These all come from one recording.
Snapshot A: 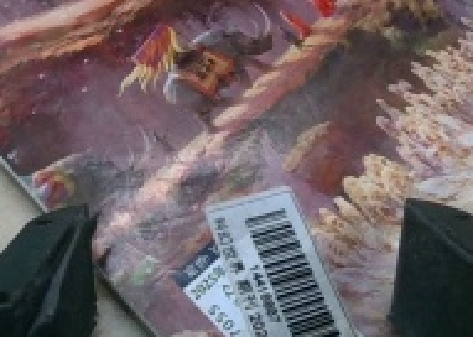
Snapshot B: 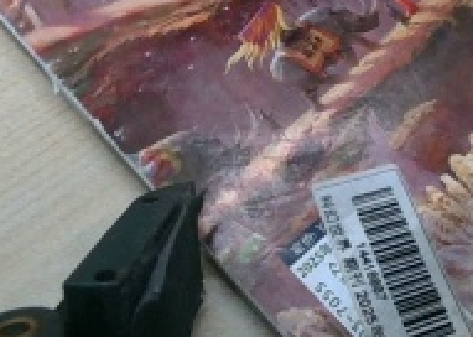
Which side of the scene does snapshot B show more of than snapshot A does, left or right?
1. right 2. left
2
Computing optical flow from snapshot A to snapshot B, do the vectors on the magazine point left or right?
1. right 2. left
1
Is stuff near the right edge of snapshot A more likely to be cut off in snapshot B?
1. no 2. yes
2
